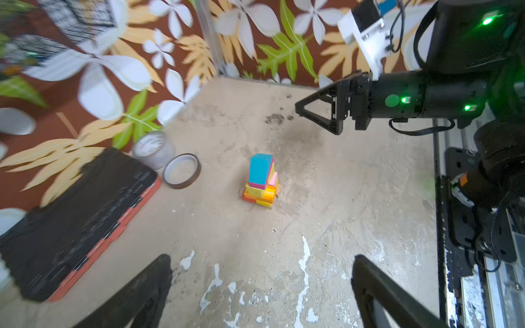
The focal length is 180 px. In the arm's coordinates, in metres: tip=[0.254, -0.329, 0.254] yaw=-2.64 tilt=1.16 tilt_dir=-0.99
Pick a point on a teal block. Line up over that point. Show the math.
Teal block: at (260, 168)
Where the gripper would land: (286, 306)
Offset right in the image ≈ -0.024 m
Offset up in the image ≈ 0.177 m
Image right, in the arm's axes = (cos(yaw), sin(yaw)) = (cos(-2.64), sin(-2.64)) = (-0.877, -0.481)
Image up, in the arm's axes = (-sin(yaw), cos(yaw)) = (0.481, -0.877)
Move = offset right × image right + offset up × image up = -0.024 × (-0.877, -0.481) + 0.177 × (0.481, -0.877) = (0.106, -0.144) m
Target = tip + move = (0.254, -0.329) + (0.106, -0.144) = (0.360, -0.473) m
Distance to move = √(0.106² + (-0.144)²) = 0.179 m
Lined up before the move (within 0.02 m)? 0.179 ≥ 0.02, so no
